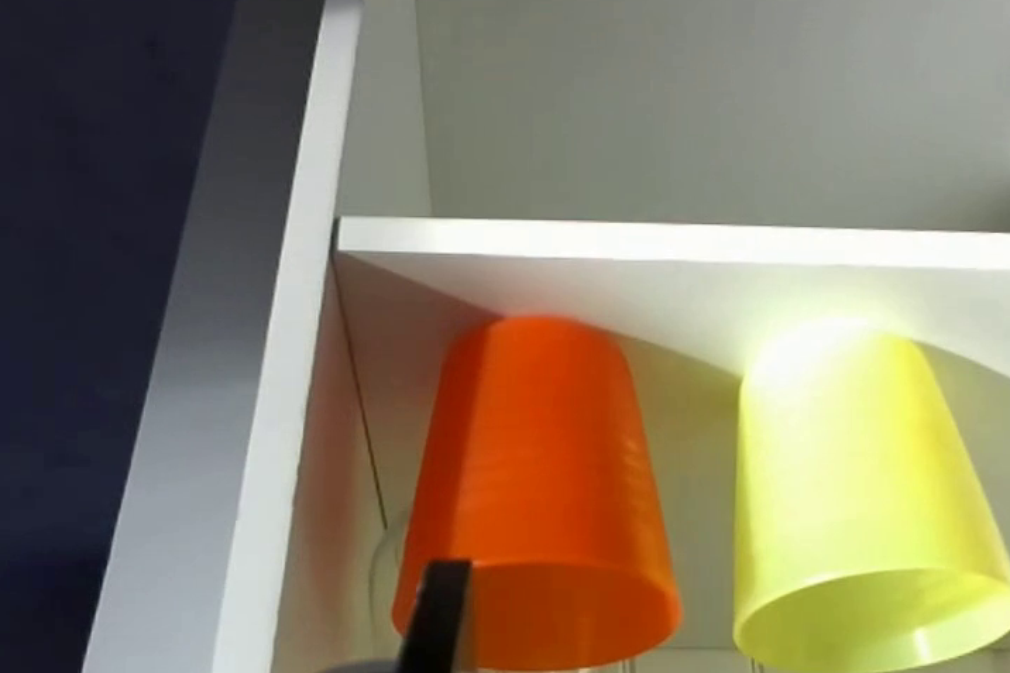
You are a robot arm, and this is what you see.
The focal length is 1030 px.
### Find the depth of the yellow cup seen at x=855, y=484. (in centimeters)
26.7cm

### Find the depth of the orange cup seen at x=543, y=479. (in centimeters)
25.7cm

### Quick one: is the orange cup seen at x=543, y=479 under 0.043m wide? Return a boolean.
false

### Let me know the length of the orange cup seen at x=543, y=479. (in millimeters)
100mm

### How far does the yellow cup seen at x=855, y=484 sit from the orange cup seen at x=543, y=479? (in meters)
0.081m

